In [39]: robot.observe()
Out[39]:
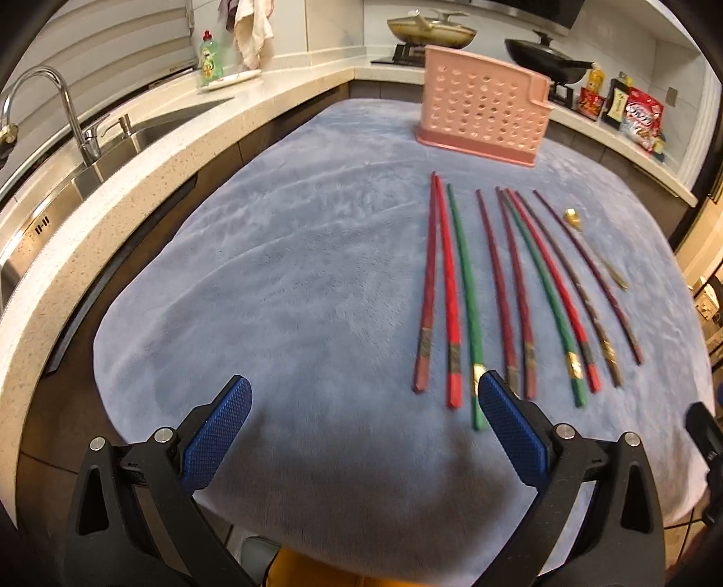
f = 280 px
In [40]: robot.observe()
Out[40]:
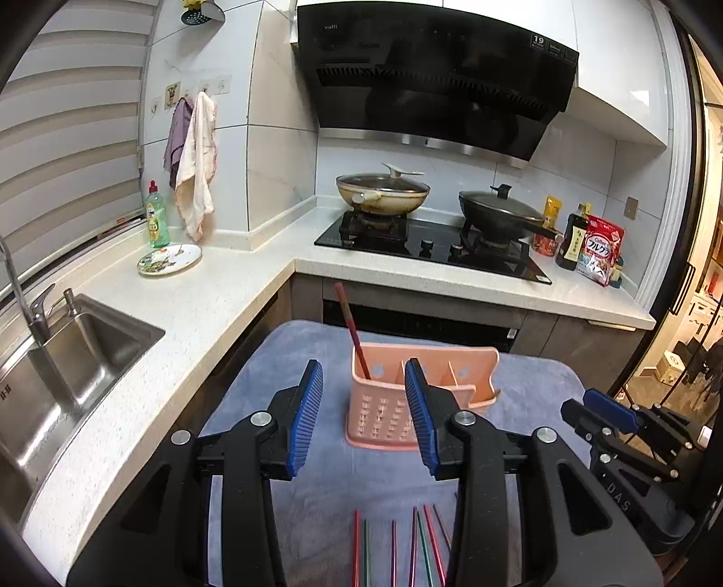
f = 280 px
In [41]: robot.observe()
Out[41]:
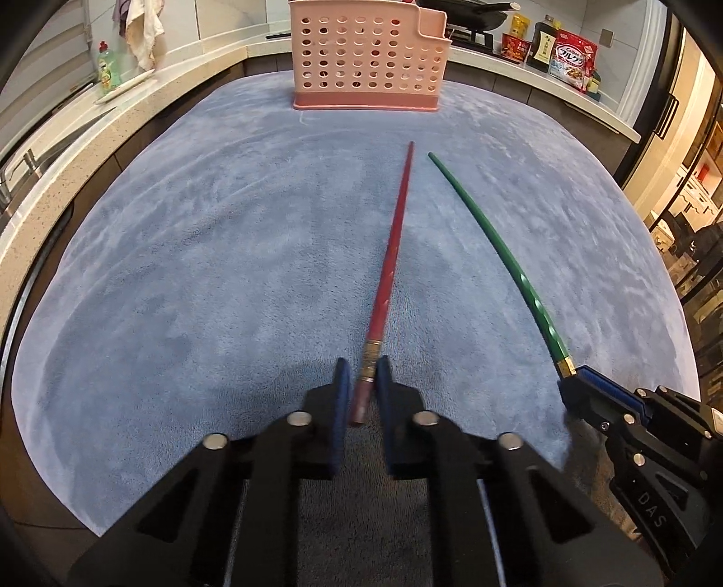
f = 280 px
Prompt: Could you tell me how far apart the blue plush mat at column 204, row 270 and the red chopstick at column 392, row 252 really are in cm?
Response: 11.3 cm

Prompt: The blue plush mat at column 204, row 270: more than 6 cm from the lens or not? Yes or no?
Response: yes

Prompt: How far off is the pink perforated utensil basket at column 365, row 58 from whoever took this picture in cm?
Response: 22.5 cm

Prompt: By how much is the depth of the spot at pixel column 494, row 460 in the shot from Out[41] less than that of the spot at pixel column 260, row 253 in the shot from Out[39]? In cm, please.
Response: 14.6 cm

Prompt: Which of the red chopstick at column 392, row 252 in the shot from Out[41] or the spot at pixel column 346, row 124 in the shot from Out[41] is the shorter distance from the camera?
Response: the red chopstick at column 392, row 252 in the shot from Out[41]

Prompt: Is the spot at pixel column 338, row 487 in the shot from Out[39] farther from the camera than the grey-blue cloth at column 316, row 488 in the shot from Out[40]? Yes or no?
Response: no

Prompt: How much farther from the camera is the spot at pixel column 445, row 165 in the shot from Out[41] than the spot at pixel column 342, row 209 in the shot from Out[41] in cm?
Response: 4.1 cm

